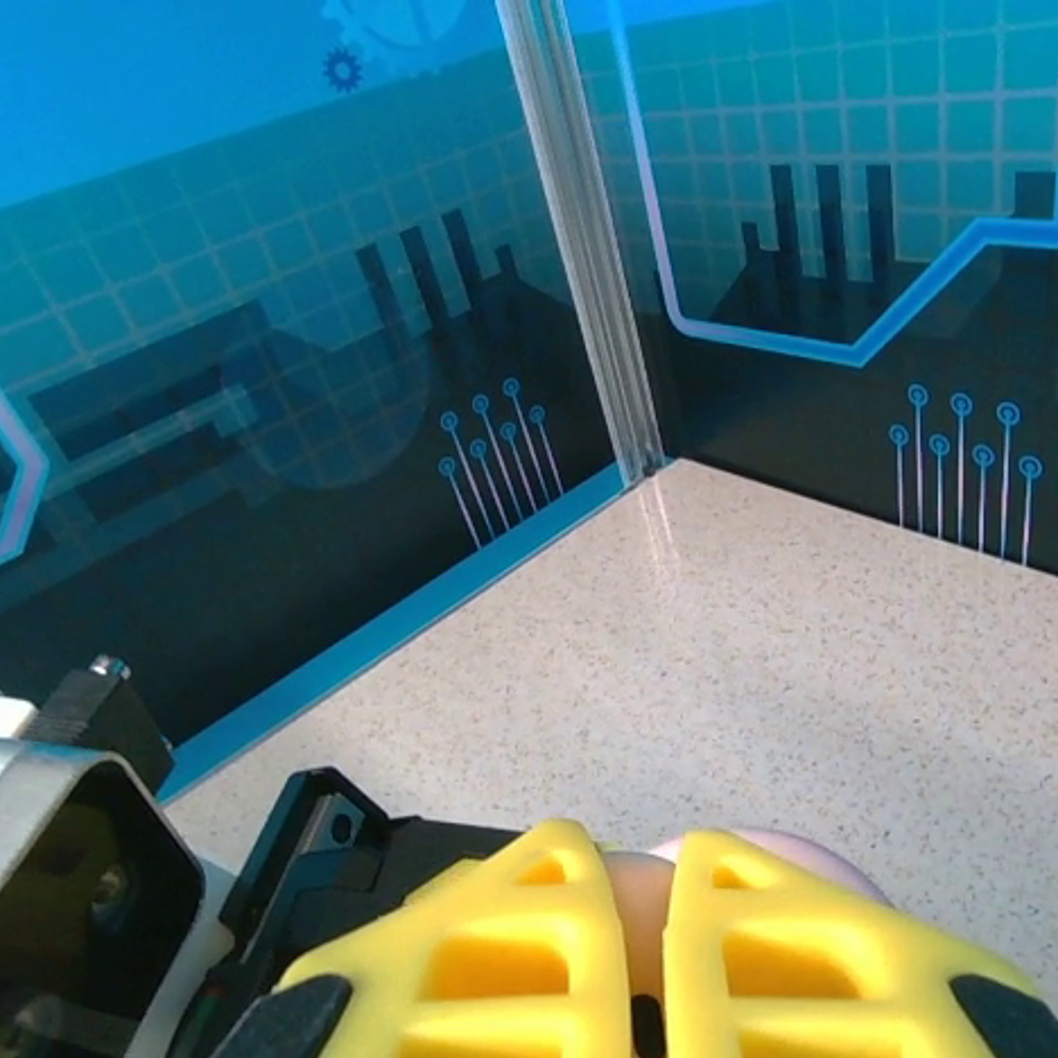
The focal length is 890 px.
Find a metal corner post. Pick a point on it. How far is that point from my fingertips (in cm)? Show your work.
Where the fingertips would meet: at (647, 880), depth ~ 9.3 cm
Metal corner post: at (557, 163), depth ~ 80.3 cm
Ahead = object depth - fingertip depth = 80.3 - 9.3 = 71.0 cm
Right of the fingertips ~ -7.1 cm
Down from the fingertips ~ -38.8 cm
Distance = sqrt(ahead**2 + right**2 + down**2) = sqrt(71.0**2 + (-7.1)**2 + (-38.8)**2) = 81.2 cm
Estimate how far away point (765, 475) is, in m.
0.87
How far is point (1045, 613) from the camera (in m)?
0.64
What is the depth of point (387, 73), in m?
0.70
